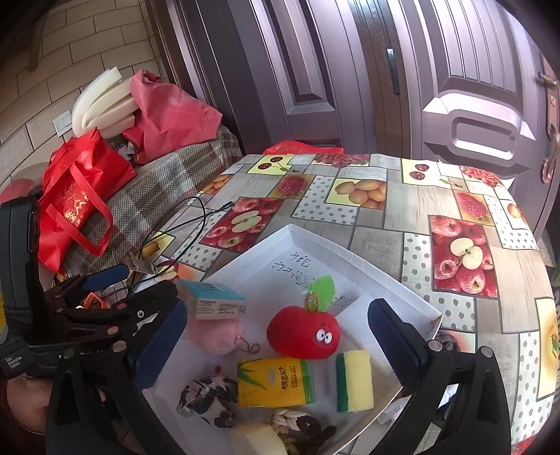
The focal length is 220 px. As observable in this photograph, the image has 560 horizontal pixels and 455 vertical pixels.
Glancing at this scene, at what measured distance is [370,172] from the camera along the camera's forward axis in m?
0.46

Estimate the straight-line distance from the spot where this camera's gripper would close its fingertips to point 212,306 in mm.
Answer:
99

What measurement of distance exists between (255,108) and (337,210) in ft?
2.23

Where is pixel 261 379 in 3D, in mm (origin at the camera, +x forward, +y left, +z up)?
(170, 15, -133)

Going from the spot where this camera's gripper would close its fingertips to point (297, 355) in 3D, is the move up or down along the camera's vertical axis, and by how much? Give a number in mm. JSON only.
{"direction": "down", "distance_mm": 69}

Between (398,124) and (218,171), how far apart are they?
60.4 centimetres

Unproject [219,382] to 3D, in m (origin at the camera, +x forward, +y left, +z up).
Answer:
(0.177, 0.059, -0.147)

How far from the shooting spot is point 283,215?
0.41 m

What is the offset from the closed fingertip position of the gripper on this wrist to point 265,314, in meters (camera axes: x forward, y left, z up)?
(0.135, 0.016, -0.062)

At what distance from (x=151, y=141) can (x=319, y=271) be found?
2.026 feet

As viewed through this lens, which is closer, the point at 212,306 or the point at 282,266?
the point at 212,306

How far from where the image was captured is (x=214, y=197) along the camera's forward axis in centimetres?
54.1

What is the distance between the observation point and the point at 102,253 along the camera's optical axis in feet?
1.44

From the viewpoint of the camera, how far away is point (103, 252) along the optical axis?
1.487ft

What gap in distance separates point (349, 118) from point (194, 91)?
2.027 feet

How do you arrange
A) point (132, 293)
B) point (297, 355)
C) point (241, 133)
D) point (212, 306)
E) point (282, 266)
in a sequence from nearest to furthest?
point (297, 355) → point (212, 306) → point (282, 266) → point (132, 293) → point (241, 133)

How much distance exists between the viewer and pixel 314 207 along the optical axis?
1.362 feet

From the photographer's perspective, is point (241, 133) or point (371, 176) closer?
point (371, 176)

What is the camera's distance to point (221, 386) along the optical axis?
0.18m

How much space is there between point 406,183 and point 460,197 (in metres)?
0.13

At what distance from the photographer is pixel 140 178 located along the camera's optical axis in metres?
0.52

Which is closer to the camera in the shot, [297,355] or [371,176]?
[297,355]

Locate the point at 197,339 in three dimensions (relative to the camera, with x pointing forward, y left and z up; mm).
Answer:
(202, 85, -110)

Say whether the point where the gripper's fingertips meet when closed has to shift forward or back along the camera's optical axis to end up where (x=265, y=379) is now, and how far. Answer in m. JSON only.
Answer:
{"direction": "forward", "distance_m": 0.040}

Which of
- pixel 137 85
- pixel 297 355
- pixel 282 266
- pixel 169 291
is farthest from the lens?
pixel 137 85

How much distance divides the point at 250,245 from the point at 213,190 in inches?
10.61

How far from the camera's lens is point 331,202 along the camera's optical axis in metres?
0.42
